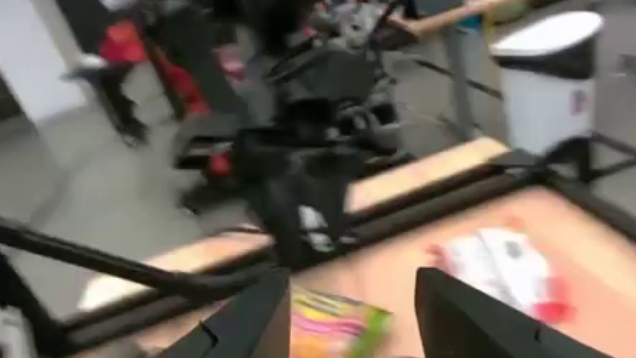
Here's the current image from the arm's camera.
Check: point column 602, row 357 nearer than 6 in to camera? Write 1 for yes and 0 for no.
1

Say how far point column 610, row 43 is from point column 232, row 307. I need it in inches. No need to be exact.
About 151 in, straight-line.

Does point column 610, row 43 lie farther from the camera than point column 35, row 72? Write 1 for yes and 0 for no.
0

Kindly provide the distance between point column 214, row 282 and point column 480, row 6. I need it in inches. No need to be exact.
About 75 in apart.

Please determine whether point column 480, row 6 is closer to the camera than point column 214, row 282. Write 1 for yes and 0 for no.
0

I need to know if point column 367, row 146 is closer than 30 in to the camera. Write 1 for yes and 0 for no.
1

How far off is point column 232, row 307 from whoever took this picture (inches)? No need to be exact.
3 in from the camera.

